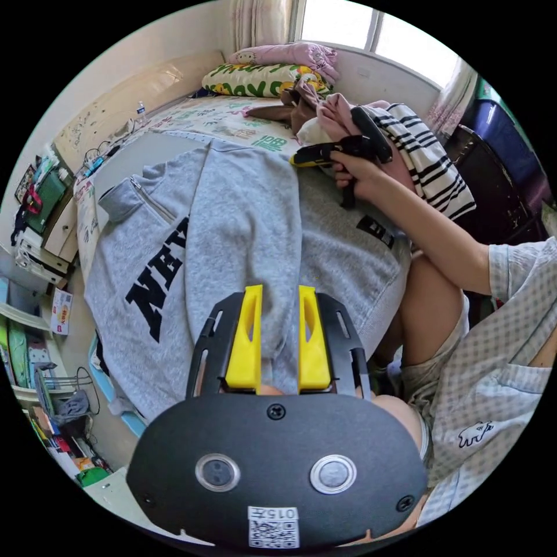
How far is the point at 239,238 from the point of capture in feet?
0.828

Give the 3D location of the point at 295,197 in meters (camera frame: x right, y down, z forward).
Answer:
(0.026, -0.158, 0.278)

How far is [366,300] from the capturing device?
0.749ft

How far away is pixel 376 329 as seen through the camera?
0.226 metres

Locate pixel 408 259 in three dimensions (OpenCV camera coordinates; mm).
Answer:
(243, -46, 255)

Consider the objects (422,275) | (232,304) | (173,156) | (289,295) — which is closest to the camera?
(232,304)

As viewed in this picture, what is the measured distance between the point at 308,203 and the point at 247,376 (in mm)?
313

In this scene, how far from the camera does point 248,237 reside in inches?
9.88

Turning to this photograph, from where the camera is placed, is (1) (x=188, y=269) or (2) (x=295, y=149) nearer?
(1) (x=188, y=269)

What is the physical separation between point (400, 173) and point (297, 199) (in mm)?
231

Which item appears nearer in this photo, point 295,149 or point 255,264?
point 255,264

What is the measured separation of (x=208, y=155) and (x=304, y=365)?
51.6 cm

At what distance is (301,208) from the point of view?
0.955 ft

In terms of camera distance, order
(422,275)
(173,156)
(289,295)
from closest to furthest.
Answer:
(289,295), (422,275), (173,156)

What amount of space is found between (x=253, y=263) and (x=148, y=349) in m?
0.237

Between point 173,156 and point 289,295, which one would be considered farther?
point 173,156

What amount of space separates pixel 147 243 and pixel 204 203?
0.149 metres

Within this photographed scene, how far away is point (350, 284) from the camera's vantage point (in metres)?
0.235

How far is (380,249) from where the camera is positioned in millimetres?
252

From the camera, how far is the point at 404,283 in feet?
0.822

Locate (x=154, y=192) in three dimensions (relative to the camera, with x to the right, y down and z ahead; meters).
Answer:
(-0.335, -0.236, 0.308)

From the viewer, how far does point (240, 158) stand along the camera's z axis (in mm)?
336

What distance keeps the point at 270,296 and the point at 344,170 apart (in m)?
0.274
